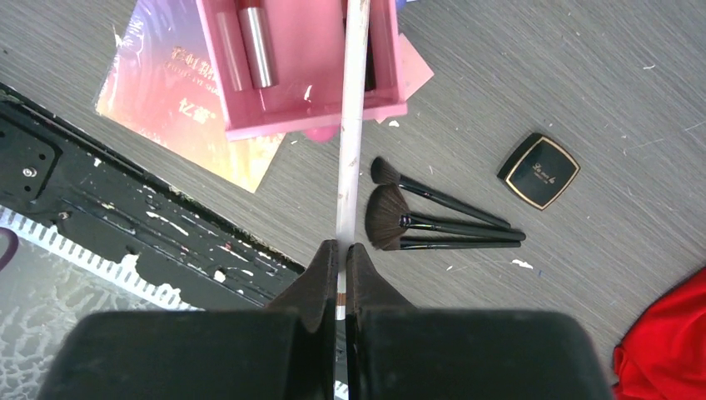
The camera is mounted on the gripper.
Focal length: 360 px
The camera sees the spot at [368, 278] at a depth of 9.8 cm.
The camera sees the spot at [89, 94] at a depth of 35.5 cm.
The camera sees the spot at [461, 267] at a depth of 43.7 cm.
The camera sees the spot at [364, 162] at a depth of 39.1 cm.
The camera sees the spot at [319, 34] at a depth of 19.8 cm.
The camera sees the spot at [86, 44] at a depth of 34.2 cm.
